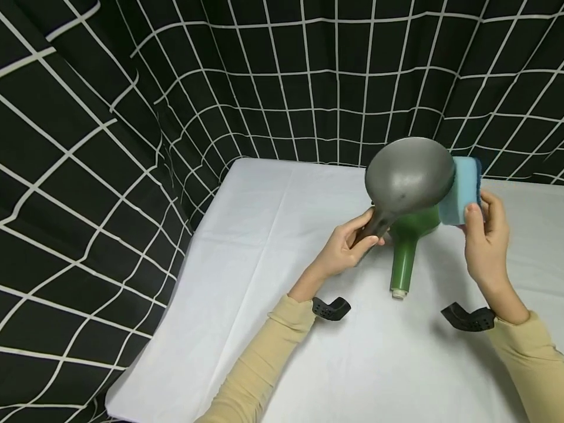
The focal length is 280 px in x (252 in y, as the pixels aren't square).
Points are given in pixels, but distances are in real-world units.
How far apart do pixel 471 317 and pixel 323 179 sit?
1.401 ft

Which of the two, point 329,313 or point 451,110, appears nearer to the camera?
point 329,313

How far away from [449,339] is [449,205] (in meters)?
0.244

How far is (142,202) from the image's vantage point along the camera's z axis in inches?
16.53

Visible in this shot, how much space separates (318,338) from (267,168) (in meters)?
0.446

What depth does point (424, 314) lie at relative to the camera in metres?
0.444

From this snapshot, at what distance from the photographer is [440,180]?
1.158 ft

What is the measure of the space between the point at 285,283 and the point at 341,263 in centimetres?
16.3

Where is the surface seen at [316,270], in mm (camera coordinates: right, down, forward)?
(50, 95, 406)

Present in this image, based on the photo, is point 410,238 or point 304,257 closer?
point 410,238

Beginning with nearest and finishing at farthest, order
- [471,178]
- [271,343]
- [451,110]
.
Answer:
1. [471,178]
2. [271,343]
3. [451,110]

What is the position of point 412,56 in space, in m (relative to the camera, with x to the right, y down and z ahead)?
(0.211, -0.279, 0.434)

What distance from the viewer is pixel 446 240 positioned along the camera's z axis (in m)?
0.518

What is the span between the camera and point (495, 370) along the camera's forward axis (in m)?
0.383

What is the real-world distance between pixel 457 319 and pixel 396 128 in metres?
0.399

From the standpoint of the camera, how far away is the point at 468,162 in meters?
0.342

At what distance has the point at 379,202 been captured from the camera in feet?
1.247

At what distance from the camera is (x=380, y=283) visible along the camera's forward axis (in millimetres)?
491

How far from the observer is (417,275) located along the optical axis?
48.3cm

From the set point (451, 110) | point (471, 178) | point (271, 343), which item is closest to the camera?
point (471, 178)

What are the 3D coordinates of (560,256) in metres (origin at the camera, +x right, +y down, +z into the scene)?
(0.526, 0.095, 0.479)

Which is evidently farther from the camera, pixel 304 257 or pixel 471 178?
pixel 304 257

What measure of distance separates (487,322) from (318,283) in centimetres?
22.1
